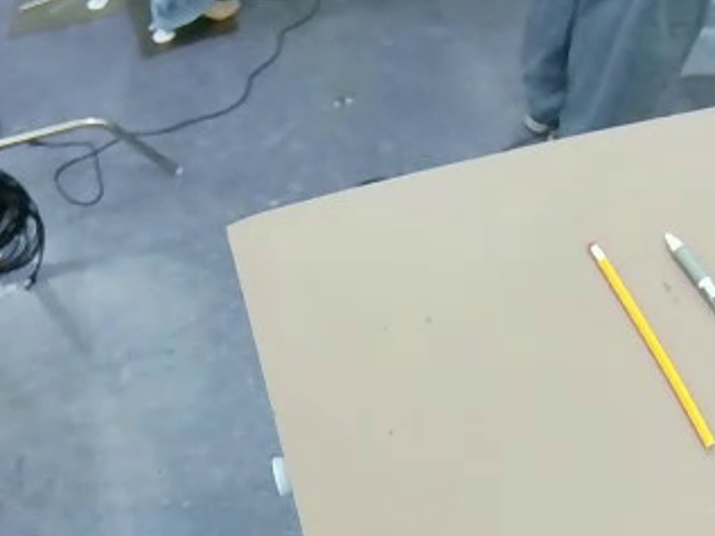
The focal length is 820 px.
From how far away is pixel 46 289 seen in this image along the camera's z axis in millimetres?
1783

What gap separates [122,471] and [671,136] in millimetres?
1206

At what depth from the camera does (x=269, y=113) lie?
6.728ft

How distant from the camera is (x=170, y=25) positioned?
2226 millimetres

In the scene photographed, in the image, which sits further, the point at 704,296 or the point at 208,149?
the point at 208,149

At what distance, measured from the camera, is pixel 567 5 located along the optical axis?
156.3cm

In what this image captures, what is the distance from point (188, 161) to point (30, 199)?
1.375 feet

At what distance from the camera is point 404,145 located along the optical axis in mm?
1957

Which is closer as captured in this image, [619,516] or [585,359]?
[619,516]

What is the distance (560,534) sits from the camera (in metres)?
0.51

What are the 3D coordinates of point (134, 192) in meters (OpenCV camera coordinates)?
(-0.537, -0.191, 1.934)

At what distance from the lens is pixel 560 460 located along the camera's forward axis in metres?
0.54

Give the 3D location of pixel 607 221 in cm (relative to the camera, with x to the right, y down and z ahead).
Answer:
(20.7, -4.1, 65.6)

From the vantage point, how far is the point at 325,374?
58.9 cm

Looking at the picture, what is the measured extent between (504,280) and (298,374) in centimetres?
17.5

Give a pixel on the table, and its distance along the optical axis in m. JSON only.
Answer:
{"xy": [474, 460], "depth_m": 0.543}

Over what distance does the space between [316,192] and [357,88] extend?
36.2 centimetres

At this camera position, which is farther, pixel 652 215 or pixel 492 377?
pixel 652 215
